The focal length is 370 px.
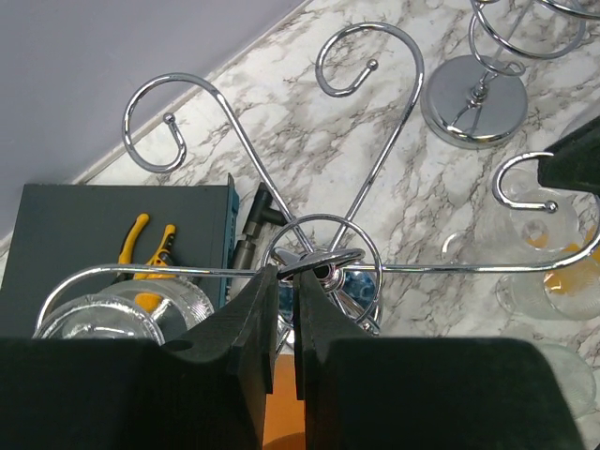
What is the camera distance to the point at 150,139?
1.825ft

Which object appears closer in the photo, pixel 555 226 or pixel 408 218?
pixel 555 226

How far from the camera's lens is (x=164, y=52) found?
50.3 centimetres

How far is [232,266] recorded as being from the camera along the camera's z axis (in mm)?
466

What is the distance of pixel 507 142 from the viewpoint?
1.717 feet

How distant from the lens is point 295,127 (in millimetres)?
547

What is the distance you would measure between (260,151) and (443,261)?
300 mm

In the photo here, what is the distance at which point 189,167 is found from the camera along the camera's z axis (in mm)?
540

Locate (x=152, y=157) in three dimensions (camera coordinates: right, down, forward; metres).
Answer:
(-0.226, -0.109, 0.549)

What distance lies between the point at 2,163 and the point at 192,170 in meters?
0.23

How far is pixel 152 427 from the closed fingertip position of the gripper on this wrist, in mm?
110

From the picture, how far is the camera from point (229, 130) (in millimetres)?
552

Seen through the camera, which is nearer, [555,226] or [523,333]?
[555,226]

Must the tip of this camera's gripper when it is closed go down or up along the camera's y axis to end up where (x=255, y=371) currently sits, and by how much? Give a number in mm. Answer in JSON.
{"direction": "down", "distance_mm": 17}

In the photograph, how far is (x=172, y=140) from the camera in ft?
1.82

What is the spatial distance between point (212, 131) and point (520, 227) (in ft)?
1.41

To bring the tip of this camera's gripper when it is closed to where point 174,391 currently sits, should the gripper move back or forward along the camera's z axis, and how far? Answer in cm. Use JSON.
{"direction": "back", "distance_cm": 10.4}

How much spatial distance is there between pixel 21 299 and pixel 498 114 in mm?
680

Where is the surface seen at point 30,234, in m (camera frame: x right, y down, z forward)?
(-0.359, 0.007, 0.479)

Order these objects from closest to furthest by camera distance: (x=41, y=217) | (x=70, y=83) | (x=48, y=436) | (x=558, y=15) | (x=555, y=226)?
(x=48, y=436) → (x=555, y=226) → (x=70, y=83) → (x=41, y=217) → (x=558, y=15)

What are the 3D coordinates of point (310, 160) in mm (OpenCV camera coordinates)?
(11, -99, 532)

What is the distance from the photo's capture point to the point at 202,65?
0.56 meters

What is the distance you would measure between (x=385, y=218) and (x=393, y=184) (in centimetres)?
5.2

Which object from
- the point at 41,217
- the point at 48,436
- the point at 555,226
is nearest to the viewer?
the point at 48,436

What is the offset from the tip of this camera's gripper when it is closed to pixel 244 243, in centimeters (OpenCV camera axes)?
(-6.9, -0.1, 32.5)

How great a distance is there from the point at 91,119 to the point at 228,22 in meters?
0.24

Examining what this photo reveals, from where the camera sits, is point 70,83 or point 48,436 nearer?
point 48,436
